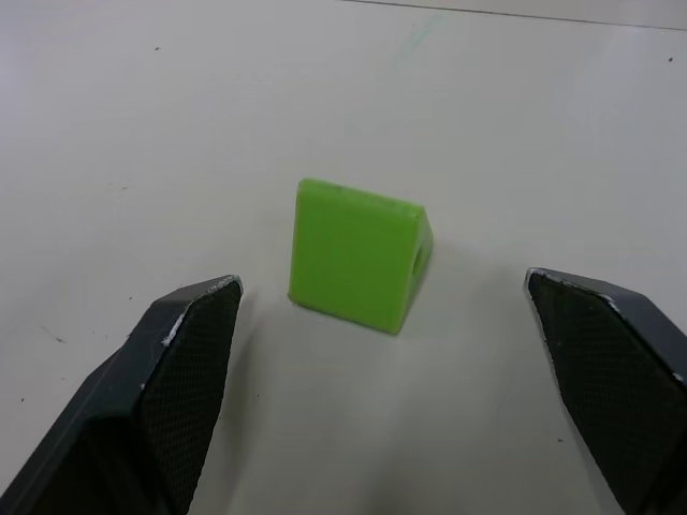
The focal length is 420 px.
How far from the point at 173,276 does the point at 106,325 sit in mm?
21

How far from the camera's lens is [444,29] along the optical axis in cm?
21.0

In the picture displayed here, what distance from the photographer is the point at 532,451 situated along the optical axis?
80mm

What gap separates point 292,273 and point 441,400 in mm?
44

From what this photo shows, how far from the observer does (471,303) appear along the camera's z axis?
105 mm

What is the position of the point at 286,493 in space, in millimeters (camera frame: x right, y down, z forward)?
(-11, 46, 80)

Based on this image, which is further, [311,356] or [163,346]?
[311,356]

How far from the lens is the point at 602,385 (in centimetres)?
7.2

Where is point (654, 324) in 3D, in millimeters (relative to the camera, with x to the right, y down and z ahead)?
(49, 11, 65)

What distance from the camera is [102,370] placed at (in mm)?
62

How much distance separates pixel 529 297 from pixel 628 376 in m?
0.040

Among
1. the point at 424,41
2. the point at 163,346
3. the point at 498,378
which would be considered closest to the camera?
the point at 163,346

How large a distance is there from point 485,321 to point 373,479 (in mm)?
45

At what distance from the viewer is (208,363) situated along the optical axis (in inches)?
3.21

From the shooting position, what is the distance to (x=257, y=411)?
9.1 cm

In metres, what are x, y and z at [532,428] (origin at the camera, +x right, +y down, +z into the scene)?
(0.038, 0.035, 0.083)

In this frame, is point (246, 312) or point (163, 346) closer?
point (163, 346)

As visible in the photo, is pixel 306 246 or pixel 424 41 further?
pixel 424 41

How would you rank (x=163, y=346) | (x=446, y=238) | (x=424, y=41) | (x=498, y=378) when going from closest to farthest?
(x=163, y=346), (x=498, y=378), (x=446, y=238), (x=424, y=41)

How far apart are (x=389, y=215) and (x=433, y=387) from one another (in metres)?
0.039

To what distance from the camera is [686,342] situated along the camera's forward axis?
0.062m

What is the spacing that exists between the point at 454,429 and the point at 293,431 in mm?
33

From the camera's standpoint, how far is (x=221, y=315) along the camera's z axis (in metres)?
0.091
